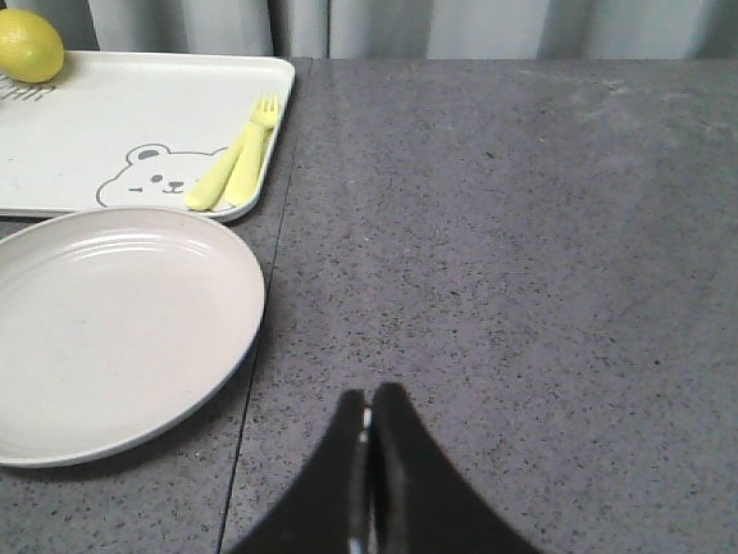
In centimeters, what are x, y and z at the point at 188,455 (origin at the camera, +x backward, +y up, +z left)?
(-32.9, -9.2, 9.3)

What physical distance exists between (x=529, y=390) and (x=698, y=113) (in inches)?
15.13

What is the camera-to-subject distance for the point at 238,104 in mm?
592

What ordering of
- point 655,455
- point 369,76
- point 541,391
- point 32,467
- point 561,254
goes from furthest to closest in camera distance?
point 369,76
point 561,254
point 541,391
point 655,455
point 32,467

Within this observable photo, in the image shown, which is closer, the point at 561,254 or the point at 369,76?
the point at 561,254

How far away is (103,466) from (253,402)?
0.080 metres

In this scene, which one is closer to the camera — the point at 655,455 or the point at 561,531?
the point at 561,531

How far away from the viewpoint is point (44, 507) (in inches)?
12.15

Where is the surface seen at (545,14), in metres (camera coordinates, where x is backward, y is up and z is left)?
(-0.658, 0.274, -0.184)

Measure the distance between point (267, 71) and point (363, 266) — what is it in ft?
0.993

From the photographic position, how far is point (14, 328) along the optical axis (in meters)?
0.389

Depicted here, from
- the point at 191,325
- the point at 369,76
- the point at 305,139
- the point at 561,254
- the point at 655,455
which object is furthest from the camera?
the point at 369,76

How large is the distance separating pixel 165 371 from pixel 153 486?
70 mm

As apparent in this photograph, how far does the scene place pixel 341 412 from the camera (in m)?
0.102

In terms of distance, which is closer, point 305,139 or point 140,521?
point 140,521

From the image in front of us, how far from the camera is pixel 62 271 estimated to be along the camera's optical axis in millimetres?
424

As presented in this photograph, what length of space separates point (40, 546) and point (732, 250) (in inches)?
18.02

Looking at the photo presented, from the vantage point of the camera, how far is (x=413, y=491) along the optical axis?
3.10 inches

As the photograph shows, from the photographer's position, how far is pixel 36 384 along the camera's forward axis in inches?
14.15

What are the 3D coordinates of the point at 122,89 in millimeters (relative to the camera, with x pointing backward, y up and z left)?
(-610, 182, 239)

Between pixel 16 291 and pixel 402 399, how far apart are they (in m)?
0.380

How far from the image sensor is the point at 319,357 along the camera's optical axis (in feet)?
1.235

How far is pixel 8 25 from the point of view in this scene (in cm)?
57.4
